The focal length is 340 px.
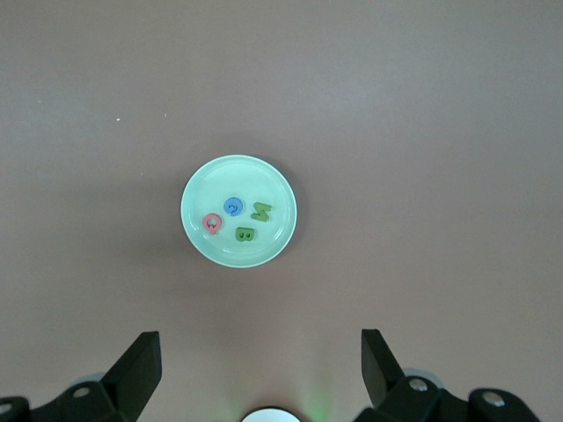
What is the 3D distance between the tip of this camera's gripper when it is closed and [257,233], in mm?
449

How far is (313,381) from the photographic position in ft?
2.256

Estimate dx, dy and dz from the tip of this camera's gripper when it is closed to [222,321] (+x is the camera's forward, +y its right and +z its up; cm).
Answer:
(49.4, -10.8, -15.1)

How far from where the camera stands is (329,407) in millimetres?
701

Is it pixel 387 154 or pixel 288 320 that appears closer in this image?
pixel 387 154

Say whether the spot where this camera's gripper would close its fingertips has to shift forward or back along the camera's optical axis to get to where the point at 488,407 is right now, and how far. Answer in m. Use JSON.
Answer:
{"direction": "back", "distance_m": 0.073}

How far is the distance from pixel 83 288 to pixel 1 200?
0.214 m

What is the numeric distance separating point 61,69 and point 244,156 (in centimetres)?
33.6

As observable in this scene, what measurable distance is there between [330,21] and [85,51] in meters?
0.398

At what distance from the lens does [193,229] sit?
1.956 ft

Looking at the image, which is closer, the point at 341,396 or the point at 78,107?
the point at 78,107

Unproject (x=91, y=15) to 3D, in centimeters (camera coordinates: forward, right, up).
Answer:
(53.6, -30.4, 31.4)

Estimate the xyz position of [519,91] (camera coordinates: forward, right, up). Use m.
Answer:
(0.551, 0.386, 0.197)

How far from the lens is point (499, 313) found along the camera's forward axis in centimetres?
64.5

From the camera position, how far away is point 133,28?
0.540 metres

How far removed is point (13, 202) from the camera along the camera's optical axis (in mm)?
610

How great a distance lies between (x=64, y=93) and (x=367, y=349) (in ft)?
2.096

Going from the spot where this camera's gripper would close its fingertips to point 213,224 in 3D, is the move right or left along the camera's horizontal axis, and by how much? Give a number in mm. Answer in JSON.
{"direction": "left", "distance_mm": 114}

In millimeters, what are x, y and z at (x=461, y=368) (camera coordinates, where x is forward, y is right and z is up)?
(675, 356, -313)

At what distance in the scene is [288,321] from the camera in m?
0.656

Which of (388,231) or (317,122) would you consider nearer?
(317,122)

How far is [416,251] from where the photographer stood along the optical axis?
2.030 feet

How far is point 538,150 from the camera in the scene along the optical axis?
1.878ft

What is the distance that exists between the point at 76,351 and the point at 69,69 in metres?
0.534

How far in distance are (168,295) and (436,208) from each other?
1.705 ft
